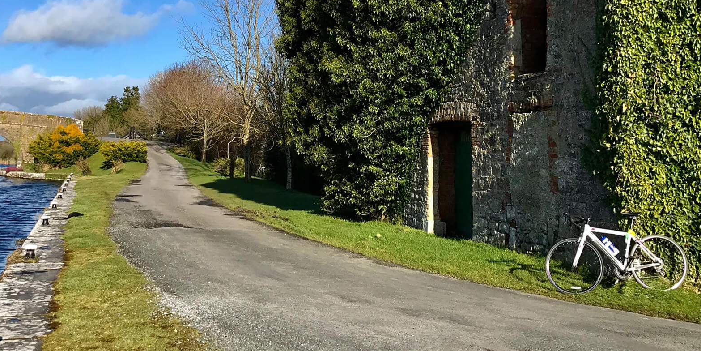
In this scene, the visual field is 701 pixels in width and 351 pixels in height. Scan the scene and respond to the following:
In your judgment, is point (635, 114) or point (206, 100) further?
point (206, 100)

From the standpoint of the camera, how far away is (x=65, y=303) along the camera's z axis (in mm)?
6822

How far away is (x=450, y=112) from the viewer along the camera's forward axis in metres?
13.3

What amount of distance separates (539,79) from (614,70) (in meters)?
1.98

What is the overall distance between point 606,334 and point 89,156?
46.9 m

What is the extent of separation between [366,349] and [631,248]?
15.4 ft

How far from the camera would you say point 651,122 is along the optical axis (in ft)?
28.2

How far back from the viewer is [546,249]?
10.8m

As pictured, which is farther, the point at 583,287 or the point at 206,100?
the point at 206,100

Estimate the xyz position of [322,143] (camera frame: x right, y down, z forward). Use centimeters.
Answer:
(-77, -88, 1647)

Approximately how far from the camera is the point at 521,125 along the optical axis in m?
11.2

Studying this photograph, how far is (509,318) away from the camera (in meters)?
6.93

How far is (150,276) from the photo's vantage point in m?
8.57

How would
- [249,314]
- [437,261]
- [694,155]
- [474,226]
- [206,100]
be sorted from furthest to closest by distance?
1. [206,100]
2. [474,226]
3. [437,261]
4. [694,155]
5. [249,314]

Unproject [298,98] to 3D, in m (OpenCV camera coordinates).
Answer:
(-1.50, -2.19, 17.09)

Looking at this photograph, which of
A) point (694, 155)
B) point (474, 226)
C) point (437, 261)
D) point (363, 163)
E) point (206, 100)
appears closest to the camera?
point (694, 155)

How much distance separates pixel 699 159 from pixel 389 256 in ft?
16.2

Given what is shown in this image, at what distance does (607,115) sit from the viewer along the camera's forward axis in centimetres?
896

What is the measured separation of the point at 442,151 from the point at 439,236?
193 cm

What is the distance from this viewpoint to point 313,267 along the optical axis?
9876 mm

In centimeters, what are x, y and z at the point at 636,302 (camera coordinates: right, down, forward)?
(348, 155, 790)

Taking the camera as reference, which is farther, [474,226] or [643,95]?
[474,226]

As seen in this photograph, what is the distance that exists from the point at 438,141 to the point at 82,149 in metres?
38.4
